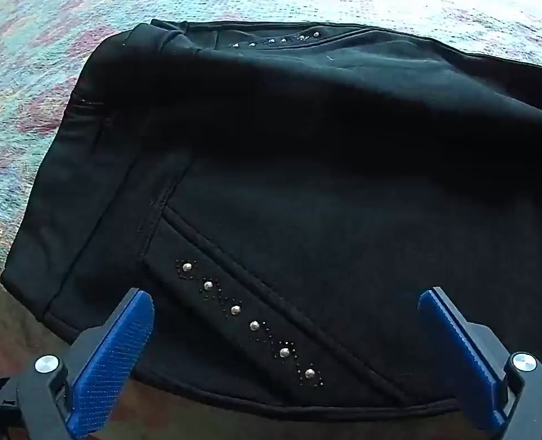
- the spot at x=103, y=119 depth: 233 mm
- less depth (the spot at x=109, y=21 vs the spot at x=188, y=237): the spot at x=188, y=237
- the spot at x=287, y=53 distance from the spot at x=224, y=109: 81 mm
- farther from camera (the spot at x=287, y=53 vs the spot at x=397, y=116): the spot at x=287, y=53
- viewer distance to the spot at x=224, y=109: 225 mm
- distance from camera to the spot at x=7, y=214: 214 mm
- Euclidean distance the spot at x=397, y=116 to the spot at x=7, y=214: 297 mm
